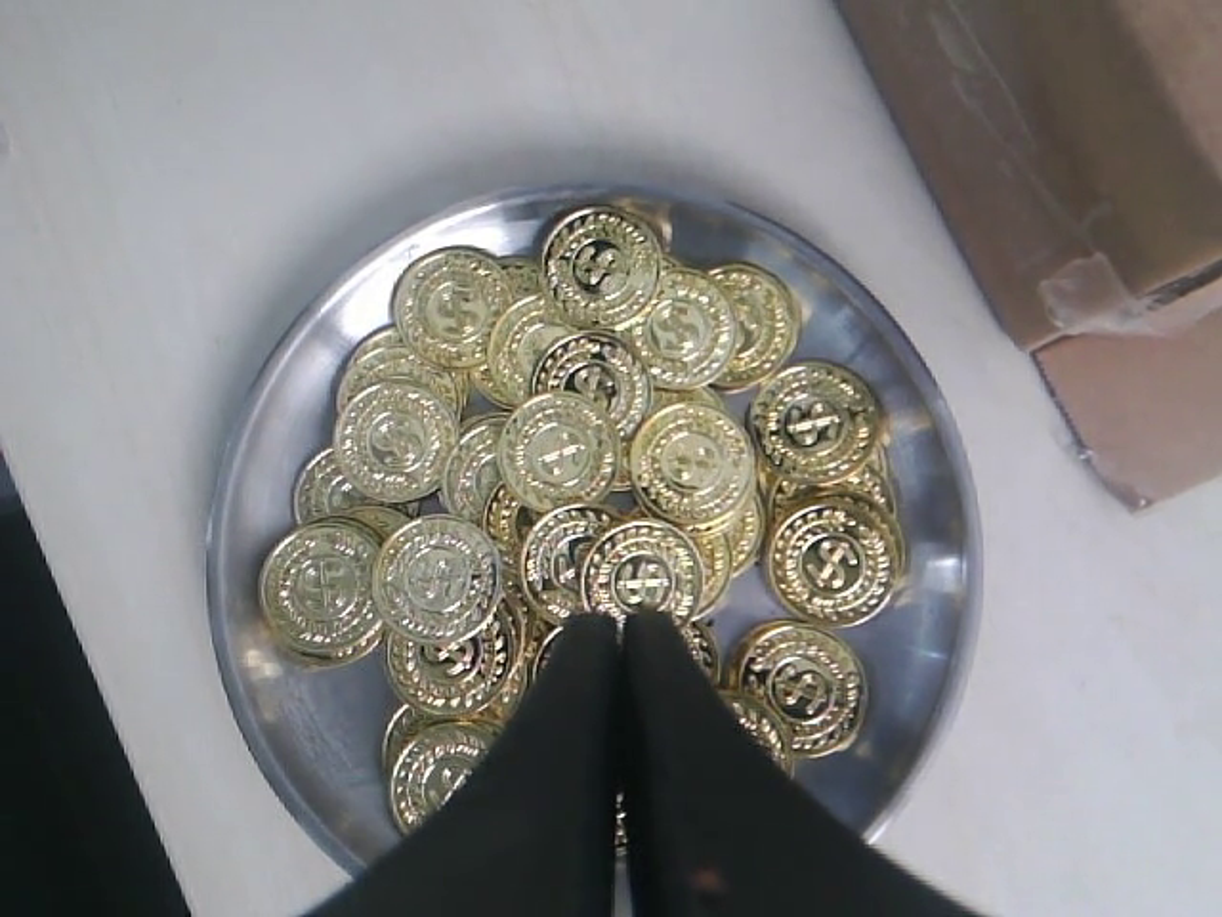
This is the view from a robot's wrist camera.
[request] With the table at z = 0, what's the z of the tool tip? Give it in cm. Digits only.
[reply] 14
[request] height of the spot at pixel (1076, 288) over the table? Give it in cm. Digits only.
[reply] 5
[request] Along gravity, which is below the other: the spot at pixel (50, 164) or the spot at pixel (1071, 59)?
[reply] spot at pixel (50, 164)
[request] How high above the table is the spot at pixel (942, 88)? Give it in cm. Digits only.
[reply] 4
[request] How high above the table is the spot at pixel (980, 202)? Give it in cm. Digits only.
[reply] 3
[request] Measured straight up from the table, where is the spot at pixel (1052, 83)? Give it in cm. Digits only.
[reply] 8
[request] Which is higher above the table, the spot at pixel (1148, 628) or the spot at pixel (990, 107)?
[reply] spot at pixel (990, 107)
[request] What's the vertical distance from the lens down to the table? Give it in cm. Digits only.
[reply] 26
